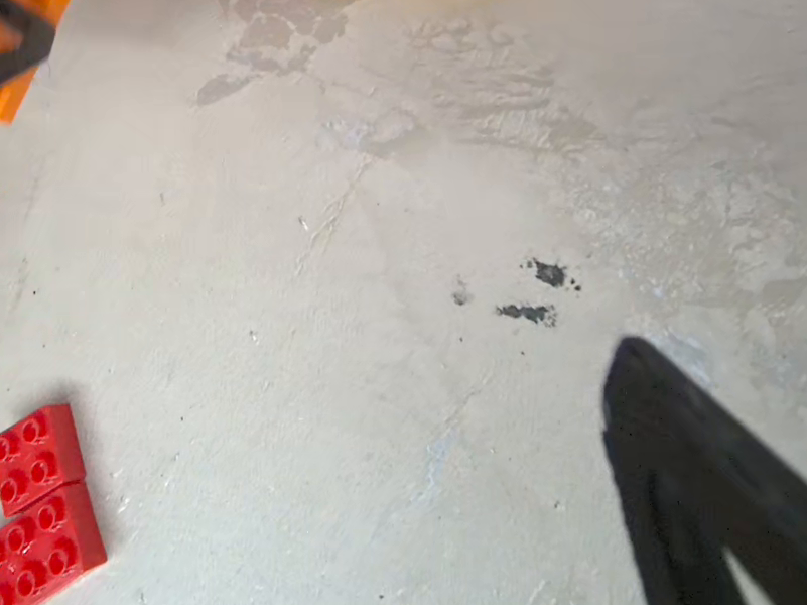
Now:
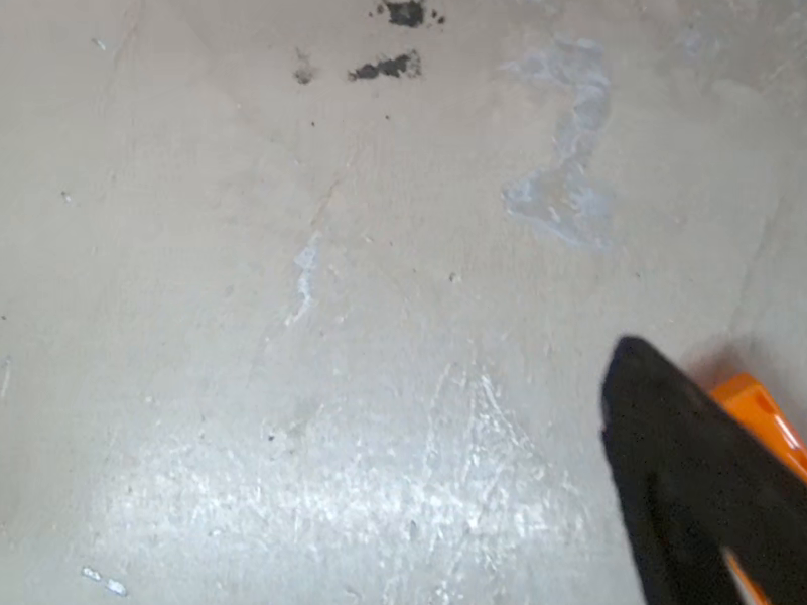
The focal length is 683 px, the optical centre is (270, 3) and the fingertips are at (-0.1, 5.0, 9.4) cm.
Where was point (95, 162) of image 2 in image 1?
[281, 315]
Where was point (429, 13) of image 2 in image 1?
[569, 280]
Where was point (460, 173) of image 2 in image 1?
[577, 418]
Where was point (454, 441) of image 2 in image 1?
out of view
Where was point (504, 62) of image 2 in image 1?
[625, 337]
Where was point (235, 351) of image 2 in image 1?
[364, 509]
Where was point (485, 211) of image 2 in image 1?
[593, 456]
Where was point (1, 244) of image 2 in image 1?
[194, 358]
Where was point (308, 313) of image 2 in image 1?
[431, 497]
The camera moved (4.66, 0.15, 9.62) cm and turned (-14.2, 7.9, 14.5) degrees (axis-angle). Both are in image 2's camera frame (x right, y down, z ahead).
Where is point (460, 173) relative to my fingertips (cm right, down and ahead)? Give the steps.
Match in image 1: (577, 418)
Lens distortion: small, but non-square pixels can throw off triangulation
Depth by eye ≈ 21.4 cm
Right of the camera ≈ 6.0 cm
Down from the camera ≈ 5.0 cm
From the fingertips = (right, down, depth) - fingertips = (6.0, 5.0, 21.4) - (-0.1, 5.0, 9.4) = (6.1, 0.0, 12.0) cm
Would the fingertips close on that exact spot? no
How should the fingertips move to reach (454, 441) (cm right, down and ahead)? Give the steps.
Match in image 1: out of view, so can't triangulate
Depth by eye ≈ 20.5 cm
Right of the camera ≈ 5.5 cm
Down from the camera ≈ 12.3 cm
From the fingertips = (right, down, depth) - fingertips = (5.5, 12.3, 20.5) - (-0.1, 5.0, 9.4) = (5.6, 7.3, 11.1) cm
Would the fingertips close on that exact spot? no
